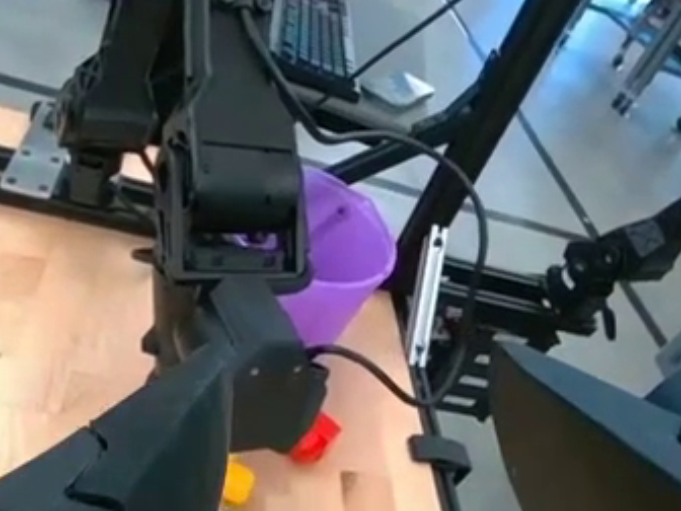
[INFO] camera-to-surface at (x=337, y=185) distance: 66 cm
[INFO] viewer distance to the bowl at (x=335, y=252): 66 cm
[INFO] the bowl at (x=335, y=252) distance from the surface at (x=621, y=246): 36 cm
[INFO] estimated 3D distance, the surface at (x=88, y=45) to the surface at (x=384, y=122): 224 cm
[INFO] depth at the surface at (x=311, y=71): 94 cm
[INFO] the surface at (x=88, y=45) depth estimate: 275 cm
